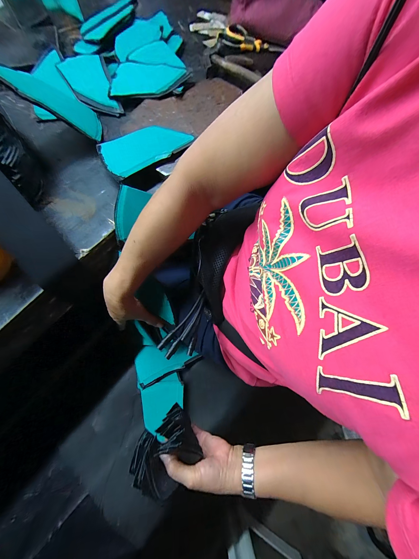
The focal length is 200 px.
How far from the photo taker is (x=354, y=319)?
0.142 meters

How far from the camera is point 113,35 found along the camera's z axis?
17.47 inches

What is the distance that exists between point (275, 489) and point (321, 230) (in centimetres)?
34.6

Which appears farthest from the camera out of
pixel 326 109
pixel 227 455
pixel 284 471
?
pixel 227 455

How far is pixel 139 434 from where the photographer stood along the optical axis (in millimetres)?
445

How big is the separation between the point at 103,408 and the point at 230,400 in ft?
0.950

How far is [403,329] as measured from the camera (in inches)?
4.77

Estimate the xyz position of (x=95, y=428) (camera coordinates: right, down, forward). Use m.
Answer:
(-0.249, 0.325, 0.449)

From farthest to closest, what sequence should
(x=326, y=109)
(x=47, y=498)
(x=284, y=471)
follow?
1. (x=47, y=498)
2. (x=284, y=471)
3. (x=326, y=109)

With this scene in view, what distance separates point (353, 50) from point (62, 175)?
446mm

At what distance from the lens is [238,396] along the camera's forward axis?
486 millimetres

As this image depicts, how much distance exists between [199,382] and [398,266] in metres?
0.464

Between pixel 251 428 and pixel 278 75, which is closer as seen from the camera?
pixel 278 75

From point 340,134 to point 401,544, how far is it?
0.879ft

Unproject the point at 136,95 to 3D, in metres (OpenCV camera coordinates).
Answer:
(-0.150, -0.377, 0.419)

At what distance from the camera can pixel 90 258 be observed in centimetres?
34.9

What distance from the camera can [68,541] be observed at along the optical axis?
38.8cm

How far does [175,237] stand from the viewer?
0.302 m

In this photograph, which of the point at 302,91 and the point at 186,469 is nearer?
the point at 302,91

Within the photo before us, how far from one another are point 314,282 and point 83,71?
0.643 metres

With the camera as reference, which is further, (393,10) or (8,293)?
(8,293)

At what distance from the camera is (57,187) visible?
0.372 metres

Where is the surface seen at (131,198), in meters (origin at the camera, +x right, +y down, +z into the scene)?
(-0.134, -0.138, 0.352)
